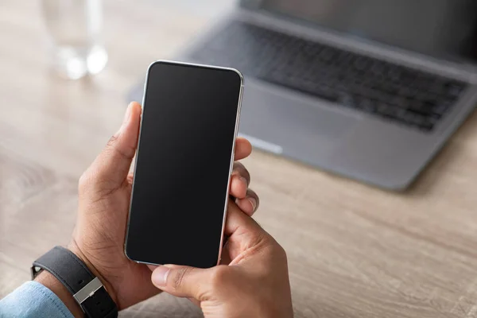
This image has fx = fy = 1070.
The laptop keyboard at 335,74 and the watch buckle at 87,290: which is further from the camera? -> the laptop keyboard
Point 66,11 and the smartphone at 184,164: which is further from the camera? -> point 66,11
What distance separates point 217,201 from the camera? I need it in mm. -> 765 millimetres
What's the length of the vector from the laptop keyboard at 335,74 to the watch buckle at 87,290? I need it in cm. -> 34.9 centimetres
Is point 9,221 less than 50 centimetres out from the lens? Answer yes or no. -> no
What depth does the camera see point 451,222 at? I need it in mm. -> 863 millimetres
